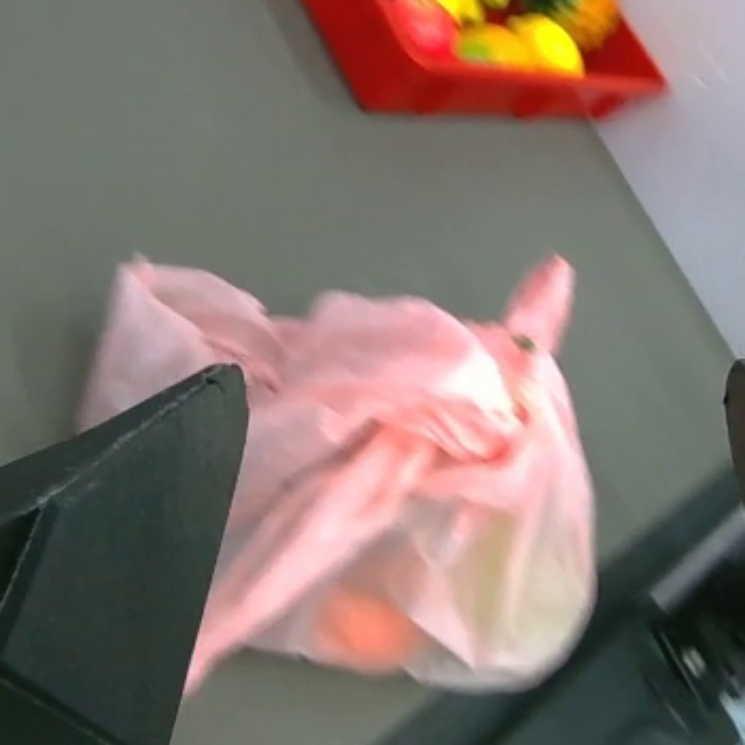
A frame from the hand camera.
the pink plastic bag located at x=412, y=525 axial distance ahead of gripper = 6.1 cm
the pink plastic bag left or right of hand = left
